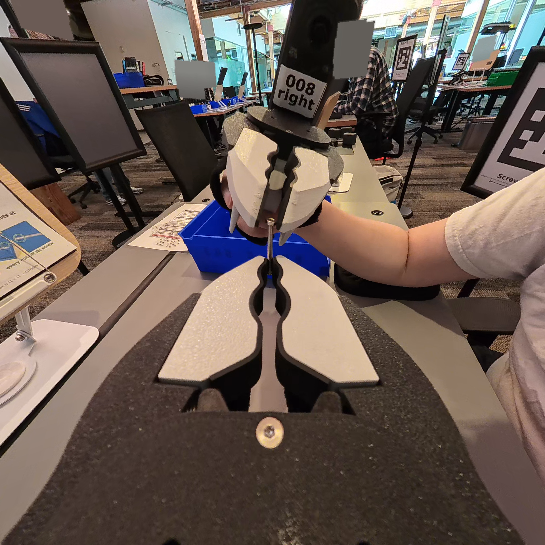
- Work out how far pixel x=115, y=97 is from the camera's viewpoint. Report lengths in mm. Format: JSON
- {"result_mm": 762}
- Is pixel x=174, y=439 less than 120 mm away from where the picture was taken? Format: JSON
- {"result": true}
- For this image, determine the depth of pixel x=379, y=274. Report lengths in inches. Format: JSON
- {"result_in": 14}
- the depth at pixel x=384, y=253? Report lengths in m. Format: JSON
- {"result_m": 0.34}
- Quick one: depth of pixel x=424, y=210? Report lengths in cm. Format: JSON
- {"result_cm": 208}
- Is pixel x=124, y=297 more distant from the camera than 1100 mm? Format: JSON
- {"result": false}
